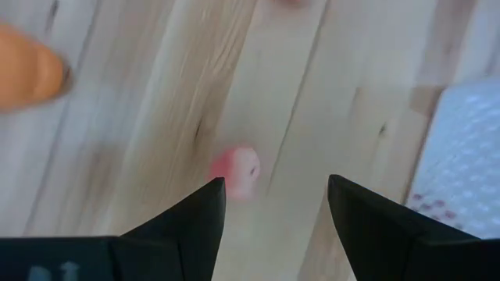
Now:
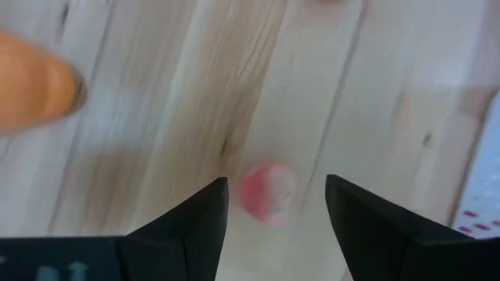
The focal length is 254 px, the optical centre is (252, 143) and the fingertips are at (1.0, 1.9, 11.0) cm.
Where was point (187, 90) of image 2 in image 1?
[164, 81]
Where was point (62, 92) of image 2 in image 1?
[51, 77]
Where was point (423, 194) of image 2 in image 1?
[380, 178]
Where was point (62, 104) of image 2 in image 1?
[51, 88]
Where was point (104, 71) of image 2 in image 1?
[89, 61]
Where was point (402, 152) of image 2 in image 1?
[360, 141]
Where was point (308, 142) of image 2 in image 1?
[274, 129]
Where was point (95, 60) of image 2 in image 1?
[81, 51]
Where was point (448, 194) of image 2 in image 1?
[402, 180]
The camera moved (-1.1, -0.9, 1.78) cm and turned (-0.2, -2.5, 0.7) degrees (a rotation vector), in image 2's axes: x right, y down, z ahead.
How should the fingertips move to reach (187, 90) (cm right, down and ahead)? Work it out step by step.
Same point in image 1: (164, 81)
Lens distortion: small
Corrected for the turn = (164, 81) rotated by (0.2, 2.5, -0.7) degrees = (175, 82)
Shift in x = 175 − 187 = -12 px
Pixels from centre = 175 − 252 = -77 px
Depth = (focal length × move right − pixels from centre × move ahead) / shift = (254 × (-1.1) − (-77) × 1.78) / (-12) = (-279.4 − (-137.06)) / (-12) = -142.34 / (-12) = 11.9 cm
Right of the camera = (x − centre x) × depth / focal length = (187 − 252) × 11.9 / 254 = -3.0 cm
Down from the camera = (y − centre y) × depth / focal length = (90 − 143) × 11.9 / 254 = -2.5 cm
Offset = (right, down, depth) − fingertips = (-3.0, -2.5, 11.9) − (1.0, 1.9, 11.0) = (-4.0, -4.4, 0.9) cm
Would the fingertips close on that exact spot? no
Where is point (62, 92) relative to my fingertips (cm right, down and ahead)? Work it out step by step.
Same point in image 1: (51, 77)
Lens distortion: small
Corrected for the turn = (51, 77) rotated by (0.2, 2.5, -0.7) degrees = (68, 81)
Shift in y = 81 − 92 = -11 px
Pixels from centre = 81 − 143 = -62 px
Depth = (focal length × move down − pixels from centre × move ahead) / shift = (254 × (-0.9) − (-62) × 1.78) / (-11) = (-228.6 − (-110.36)) / (-11) = -118.24 / (-11) = 10.7 cm
Right of the camera = (x − centre x) × depth / focal length = (62 − 252) × 10.7 / 254 = -8.0 cm
Down from the camera = (y − centre y) × depth / focal length = (92 − 143) × 10.7 / 254 = -2.1 cm
Offset = (right, down, depth) − fingertips = (-8.0, -2.1, 10.7) − (1.0, 1.9, 11.0) = (-9.0, -4.0, -0.3) cm
Would the fingertips close on that exact spot? no
